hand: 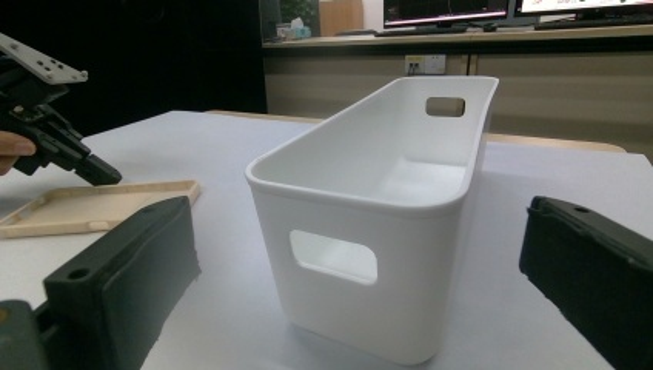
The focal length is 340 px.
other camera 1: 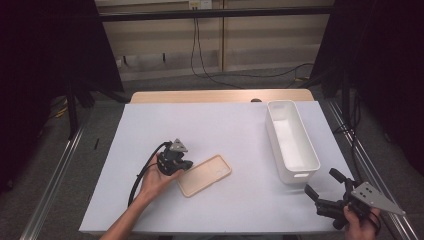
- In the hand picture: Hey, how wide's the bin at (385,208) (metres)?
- 0.090 m.
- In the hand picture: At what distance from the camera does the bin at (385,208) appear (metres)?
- 0.118 m.
